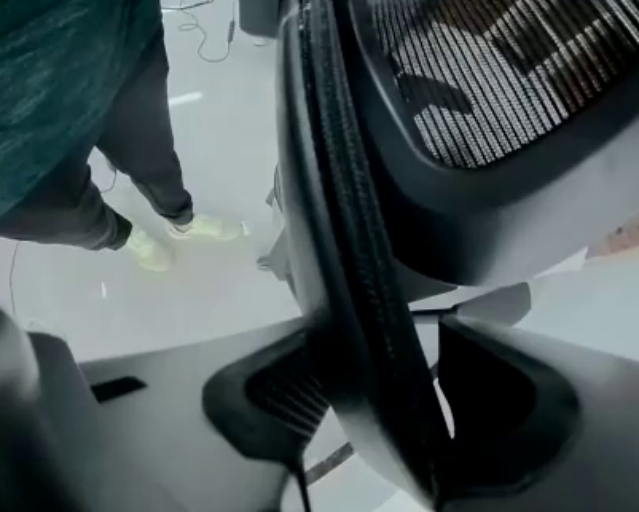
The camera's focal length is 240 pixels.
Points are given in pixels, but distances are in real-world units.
How far does point (195, 263) sit from point (196, 324)?
23.6 cm
Where along the depth axis is point (236, 270), counting from the camera?
104.3 cm
what's the real distance point (236, 270) to point (587, 342)
141.4 cm
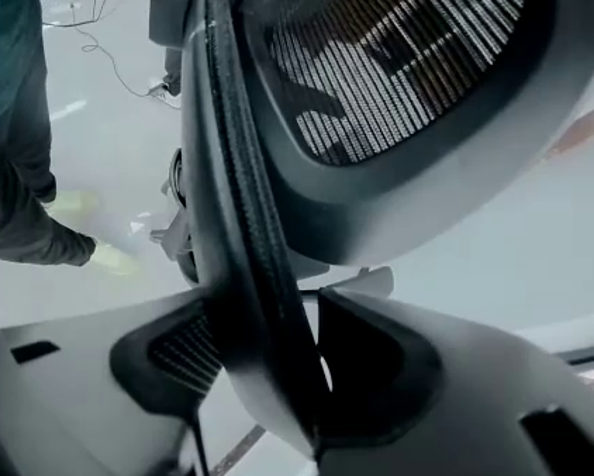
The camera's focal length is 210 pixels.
How far does point (103, 272) sit from point (452, 242)?
187.4 cm
Where along the depth axis is point (468, 224), counting from the camera?
120.6 cm
what's the real distance point (396, 293) to point (468, 224)
65.1 cm
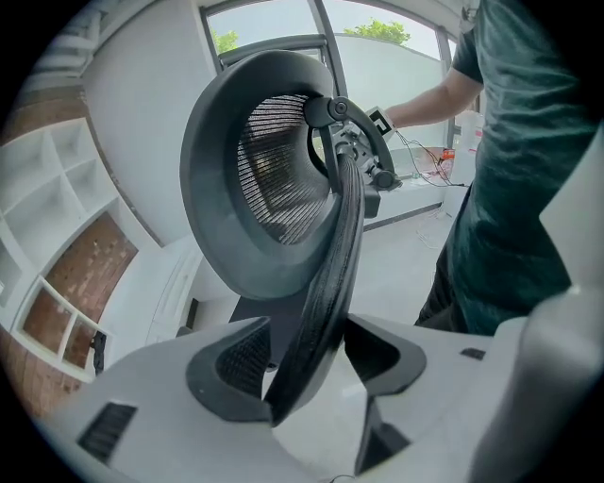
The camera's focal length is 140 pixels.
How far does point (405, 195) sit from point (344, 137)?
145.1 cm
Where along the depth axis is point (185, 241), counting from the camera?
82.2 cm
what's the real distance point (360, 280) to point (185, 241)
138.1 cm
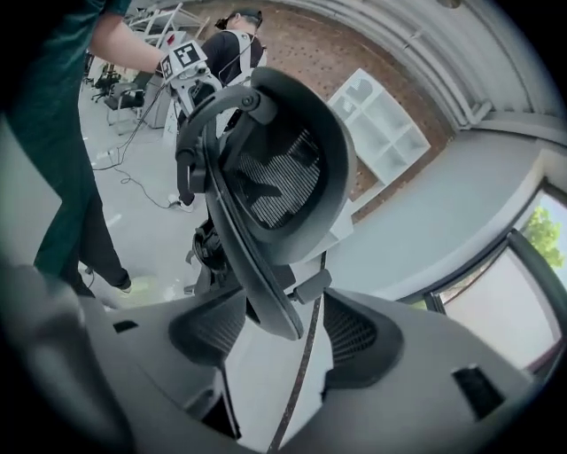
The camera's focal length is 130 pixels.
How far does point (357, 139) sit from point (352, 248)?
126.2 cm
Where along the depth axis is point (363, 211), counting from the camera?
169.3 cm
what's the real distance point (363, 211) to point (382, 168)
63.1 cm
